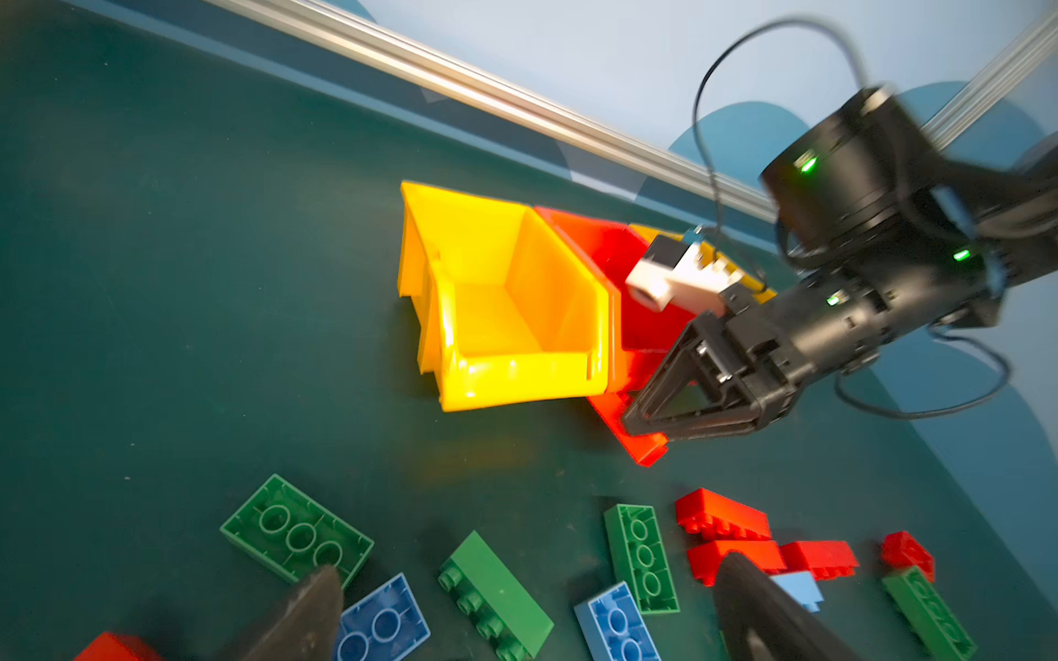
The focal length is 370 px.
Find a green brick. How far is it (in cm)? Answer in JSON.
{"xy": [288, 531], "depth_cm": 18.7}
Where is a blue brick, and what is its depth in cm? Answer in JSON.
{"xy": [383, 629], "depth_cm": 17.9}
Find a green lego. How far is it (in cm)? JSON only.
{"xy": [637, 549], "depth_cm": 24.9}
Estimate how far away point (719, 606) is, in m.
0.089
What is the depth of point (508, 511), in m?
0.251
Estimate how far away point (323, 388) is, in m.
0.249
